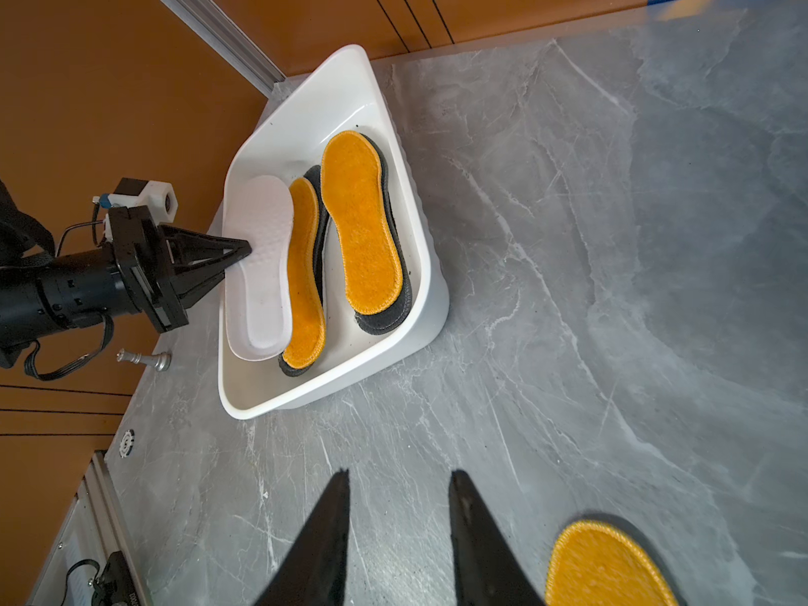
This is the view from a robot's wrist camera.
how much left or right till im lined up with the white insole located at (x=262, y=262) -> Around 0.142 meters to the left.
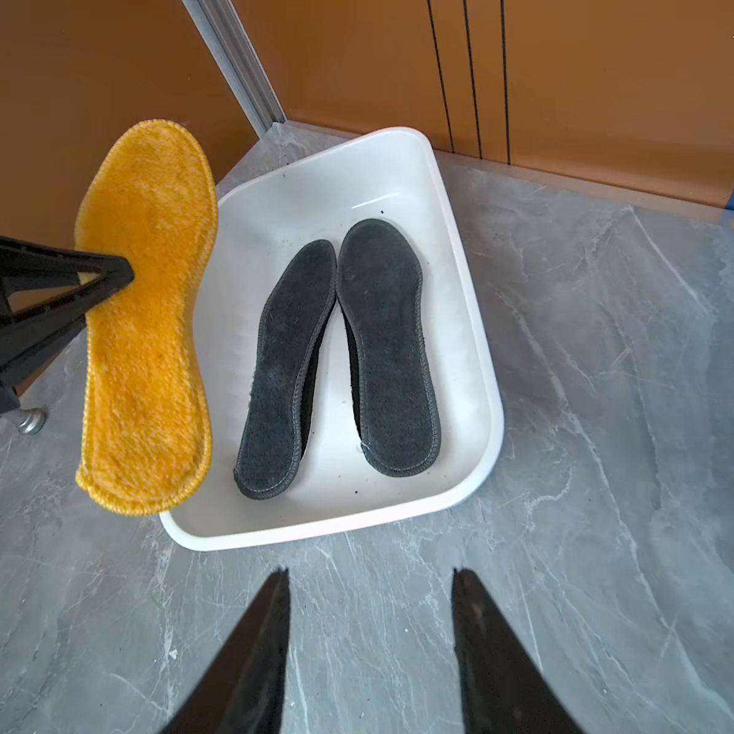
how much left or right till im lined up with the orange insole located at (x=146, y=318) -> Around 0.130 meters to the left.
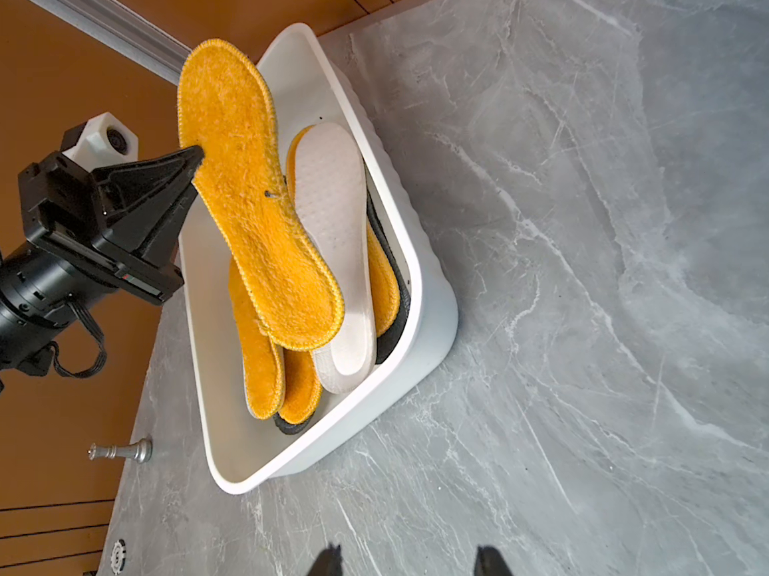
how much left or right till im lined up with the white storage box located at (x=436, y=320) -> Around 0.016 meters to the right.
